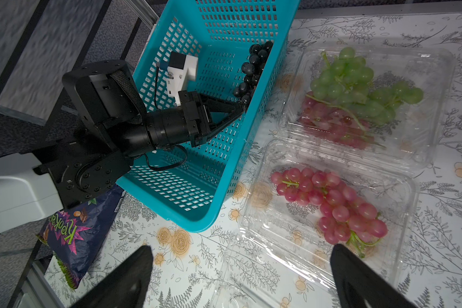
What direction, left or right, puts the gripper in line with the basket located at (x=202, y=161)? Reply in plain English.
Confirmed: left.
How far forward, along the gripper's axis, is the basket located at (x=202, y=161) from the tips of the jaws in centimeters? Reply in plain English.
About 25.4 cm, forward only.
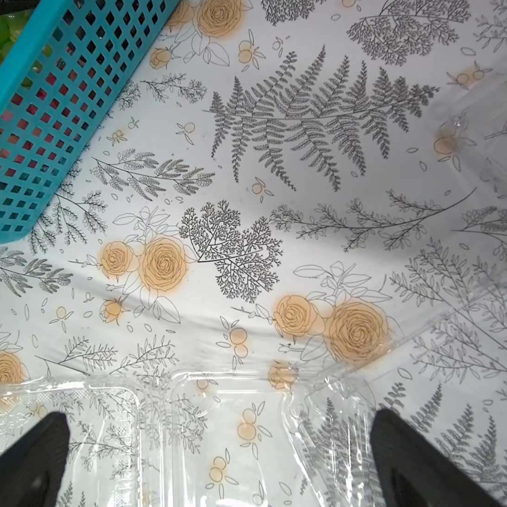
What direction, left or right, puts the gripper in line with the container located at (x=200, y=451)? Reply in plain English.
Confirmed: left.
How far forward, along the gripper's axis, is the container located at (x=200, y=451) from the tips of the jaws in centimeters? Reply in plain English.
About 7.8 cm, forward only.
